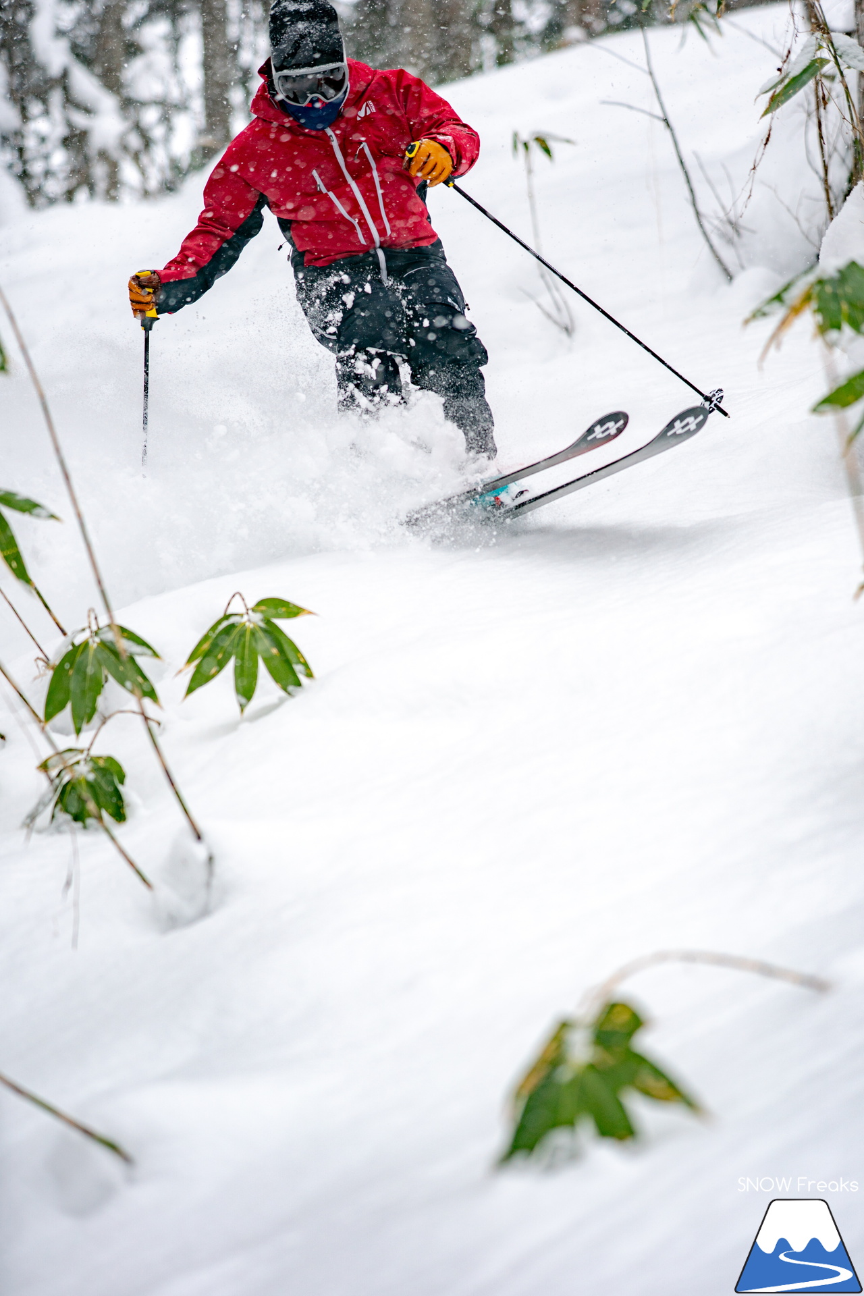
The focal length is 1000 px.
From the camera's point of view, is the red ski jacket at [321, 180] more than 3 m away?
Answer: Yes
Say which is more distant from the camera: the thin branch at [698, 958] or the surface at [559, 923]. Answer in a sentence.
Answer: Out of the thin branch at [698, 958] and the surface at [559, 923], the one further from the camera is the surface at [559, 923].
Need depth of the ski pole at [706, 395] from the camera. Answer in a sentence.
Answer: Seen from the camera, the ski pole at [706, 395] lies at a depth of 3.31 m.
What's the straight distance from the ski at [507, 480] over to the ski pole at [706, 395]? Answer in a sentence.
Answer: The distance from the ski at [507, 480] to the ski pole at [706, 395] is 0.71 m.
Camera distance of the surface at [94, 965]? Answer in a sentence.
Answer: The distance from the camera to the surface at [94, 965] is 1.81 m.
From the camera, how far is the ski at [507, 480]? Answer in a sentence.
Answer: In this image, the depth of the ski at [507, 480] is roughly 3.43 m.
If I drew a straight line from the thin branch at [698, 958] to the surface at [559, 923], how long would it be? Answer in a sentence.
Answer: The distance from the thin branch at [698, 958] to the surface at [559, 923] is 0.28 m.
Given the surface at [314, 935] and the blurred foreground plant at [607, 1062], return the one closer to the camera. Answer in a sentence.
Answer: Between the surface at [314, 935] and the blurred foreground plant at [607, 1062], the lens is nearest to the blurred foreground plant at [607, 1062].
